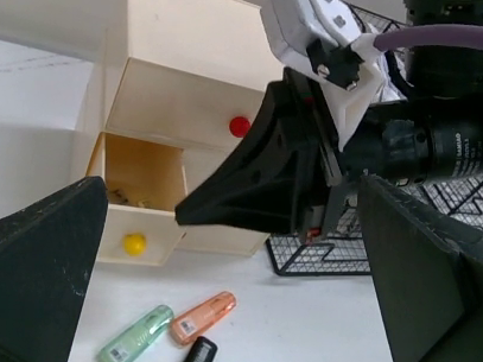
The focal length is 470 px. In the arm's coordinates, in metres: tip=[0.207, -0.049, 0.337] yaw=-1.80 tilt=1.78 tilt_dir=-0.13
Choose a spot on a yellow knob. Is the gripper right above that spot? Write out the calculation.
Yellow knob: at (133, 241)
Where the gripper would land: below the picture
Error right in the picture ≈ 0.004 m
Error up in the picture ≈ 0.136 m
Picture right, in the arm's axes = (cos(yaw), sin(yaw)) = (cos(-1.80), sin(-1.80)) = (-0.227, -0.974)
Picture up, in the arm's axes = (-sin(yaw), cos(yaw)) = (0.974, -0.227)
Move = error right * picture right + error up * picture up = 0.004 * (-0.227, -0.974) + 0.136 * (0.974, -0.227) = (0.132, -0.035) m
Goal = tip + move = (0.207, -0.049) + (0.132, -0.035) = (0.339, -0.084) m
Length of the move = sqrt(0.132^2 + (-0.035)^2) = 0.137 m
Lined up (within 0.02 m)? 0.137 >= 0.02, so no
